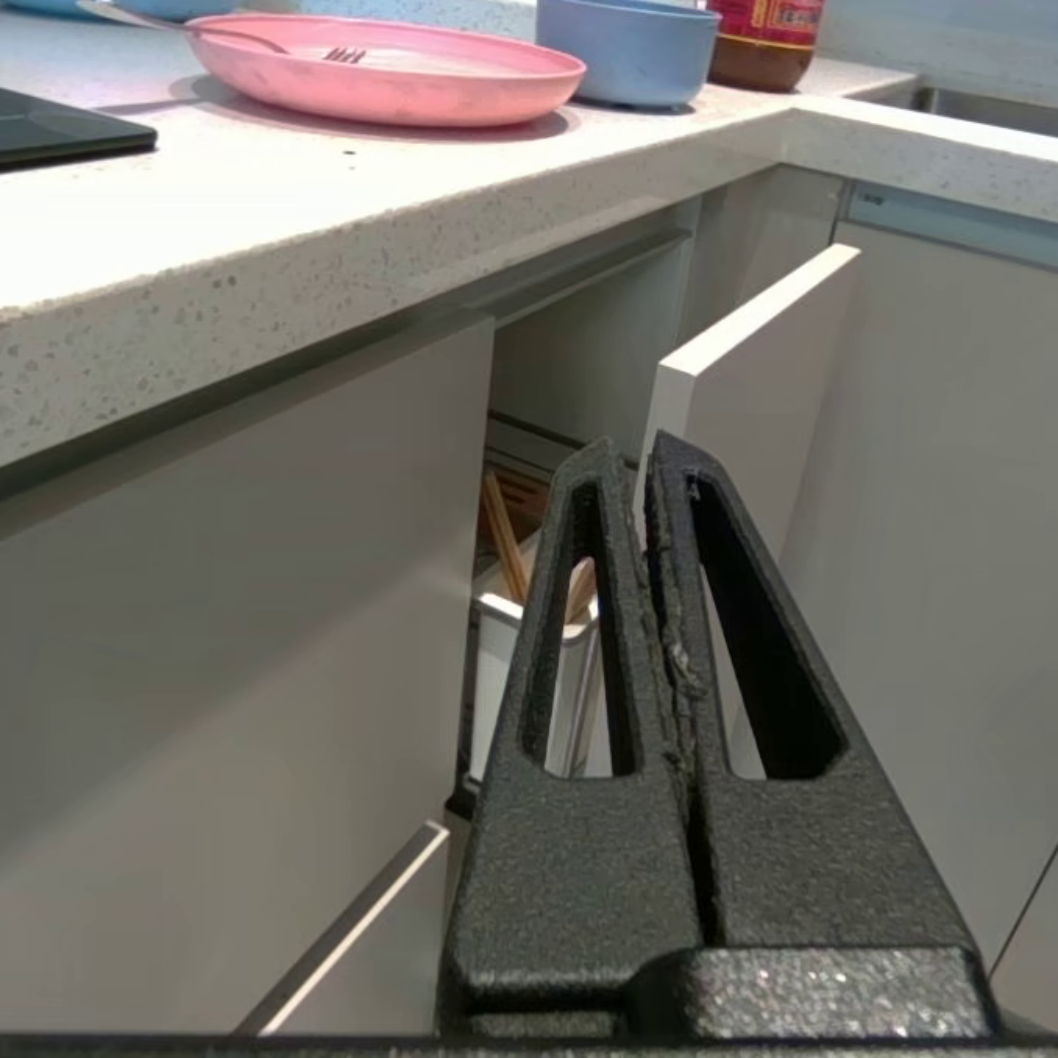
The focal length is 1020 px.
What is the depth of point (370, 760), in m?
0.534
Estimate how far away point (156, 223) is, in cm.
30.7
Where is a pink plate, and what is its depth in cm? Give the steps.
Location: (439, 77)
Endpoints: (197, 55), (575, 90)
Span in the image = sqrt((575 - 197)^2 + (90 - 55)^2) = 380 px
Actual span: about 17.8 cm
Depth = focal length * actual span / span in the image = 1020 * 17.8 / 380 = 47.8 cm
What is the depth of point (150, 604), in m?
0.351
